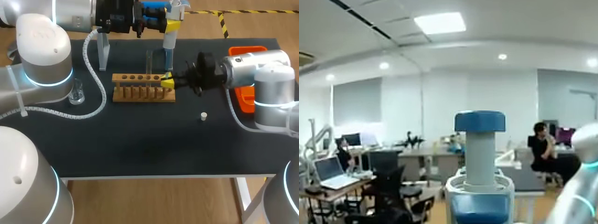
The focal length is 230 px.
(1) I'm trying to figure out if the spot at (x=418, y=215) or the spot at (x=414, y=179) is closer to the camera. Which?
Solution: spot at (x=418, y=215)
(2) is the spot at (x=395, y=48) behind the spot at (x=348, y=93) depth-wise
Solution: nope
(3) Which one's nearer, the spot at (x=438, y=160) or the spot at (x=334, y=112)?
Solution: spot at (x=438, y=160)
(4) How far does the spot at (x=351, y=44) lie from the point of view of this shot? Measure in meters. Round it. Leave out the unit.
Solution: 3.5
